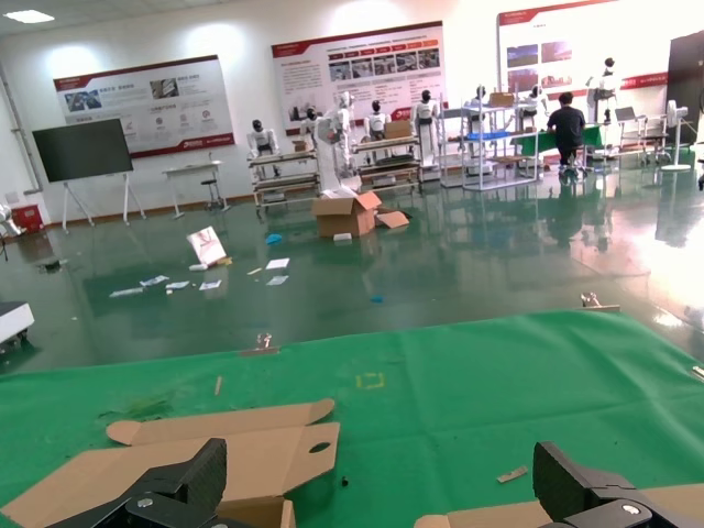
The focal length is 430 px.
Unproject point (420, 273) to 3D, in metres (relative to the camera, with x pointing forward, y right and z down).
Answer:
(3.504, 0.537, 0.054)

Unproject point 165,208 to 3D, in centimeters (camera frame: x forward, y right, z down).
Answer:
(660.9, -290.6, -89.6)

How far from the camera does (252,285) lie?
12.053ft

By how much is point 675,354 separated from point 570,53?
6726mm

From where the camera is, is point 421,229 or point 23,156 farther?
point 23,156

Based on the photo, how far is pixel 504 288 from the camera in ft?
9.914

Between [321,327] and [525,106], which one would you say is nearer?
[321,327]

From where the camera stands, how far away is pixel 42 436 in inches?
23.57

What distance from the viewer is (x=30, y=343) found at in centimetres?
294.8

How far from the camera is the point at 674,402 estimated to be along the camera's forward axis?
50.0 centimetres

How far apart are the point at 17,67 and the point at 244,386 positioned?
288.45 inches

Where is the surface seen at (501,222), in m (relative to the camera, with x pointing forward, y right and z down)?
(4.704, 1.601, -0.480)

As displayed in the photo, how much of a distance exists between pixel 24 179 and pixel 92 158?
95.2 cm

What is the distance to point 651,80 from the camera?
598.2cm

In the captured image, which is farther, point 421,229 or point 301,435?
point 421,229

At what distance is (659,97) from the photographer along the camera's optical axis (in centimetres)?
602.4

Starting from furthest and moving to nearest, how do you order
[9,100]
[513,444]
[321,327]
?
[9,100], [321,327], [513,444]

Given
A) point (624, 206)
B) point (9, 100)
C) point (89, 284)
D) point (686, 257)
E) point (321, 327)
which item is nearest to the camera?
point (321, 327)

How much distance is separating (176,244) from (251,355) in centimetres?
485.6

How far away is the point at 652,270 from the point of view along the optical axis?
9.868 ft

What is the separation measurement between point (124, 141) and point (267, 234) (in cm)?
288.8

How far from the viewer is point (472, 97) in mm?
6521

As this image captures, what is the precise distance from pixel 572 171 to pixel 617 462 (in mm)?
6848
